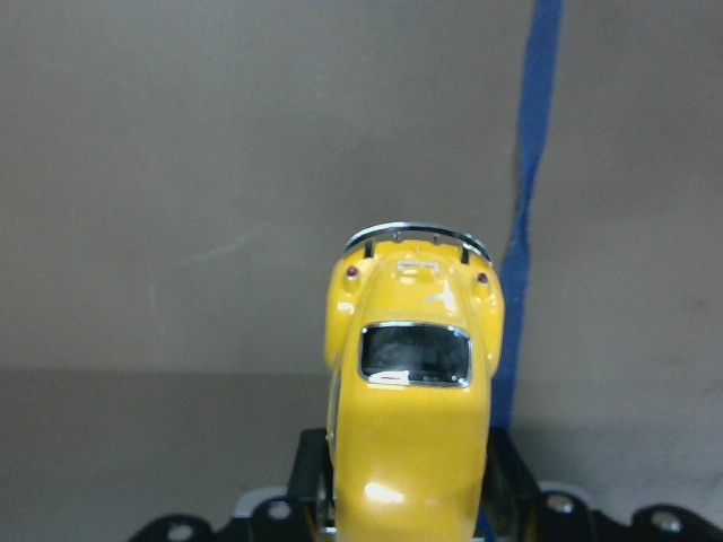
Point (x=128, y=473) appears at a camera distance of 21.0 centimeters.
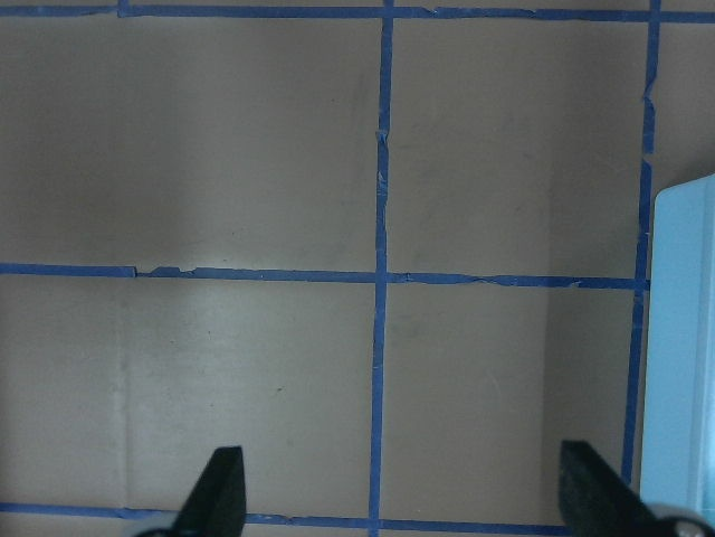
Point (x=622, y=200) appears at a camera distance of 47.2 centimeters.
